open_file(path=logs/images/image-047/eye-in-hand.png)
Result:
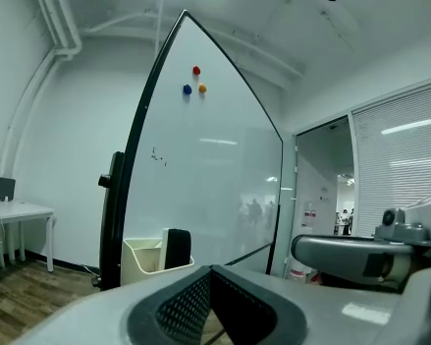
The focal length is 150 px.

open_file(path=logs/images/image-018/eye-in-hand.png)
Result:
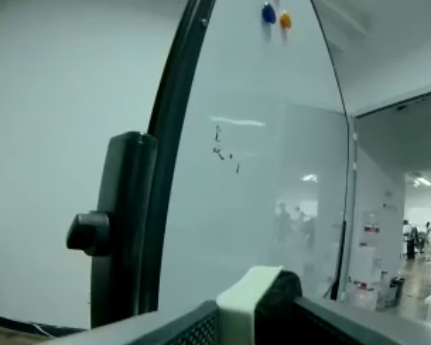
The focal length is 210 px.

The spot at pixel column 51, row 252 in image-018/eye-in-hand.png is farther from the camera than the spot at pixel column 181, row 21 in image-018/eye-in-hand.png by 1097 mm.
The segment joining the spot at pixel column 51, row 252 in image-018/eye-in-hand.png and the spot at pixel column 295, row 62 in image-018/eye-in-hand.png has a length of 1726 mm.
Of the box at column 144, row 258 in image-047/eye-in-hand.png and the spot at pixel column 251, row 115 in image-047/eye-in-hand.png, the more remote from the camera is the spot at pixel column 251, row 115 in image-047/eye-in-hand.png.
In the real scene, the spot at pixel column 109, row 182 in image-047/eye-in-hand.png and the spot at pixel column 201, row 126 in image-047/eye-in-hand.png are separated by 298 mm, point to point.
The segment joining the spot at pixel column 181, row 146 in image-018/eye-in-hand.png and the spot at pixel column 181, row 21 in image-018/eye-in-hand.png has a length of 102 mm.
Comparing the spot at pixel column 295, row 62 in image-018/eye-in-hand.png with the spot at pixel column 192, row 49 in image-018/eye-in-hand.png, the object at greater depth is the spot at pixel column 295, row 62 in image-018/eye-in-hand.png.
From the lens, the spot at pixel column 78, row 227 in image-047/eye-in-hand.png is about 1184 mm away.
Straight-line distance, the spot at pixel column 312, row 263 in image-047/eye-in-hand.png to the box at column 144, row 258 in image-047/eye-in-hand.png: 259 mm.
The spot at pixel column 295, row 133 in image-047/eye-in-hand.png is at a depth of 2278 mm.
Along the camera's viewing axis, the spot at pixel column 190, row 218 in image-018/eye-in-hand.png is 155 mm out.
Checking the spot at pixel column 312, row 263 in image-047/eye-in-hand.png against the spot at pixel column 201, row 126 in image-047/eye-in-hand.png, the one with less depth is the spot at pixel column 312, row 263 in image-047/eye-in-hand.png.
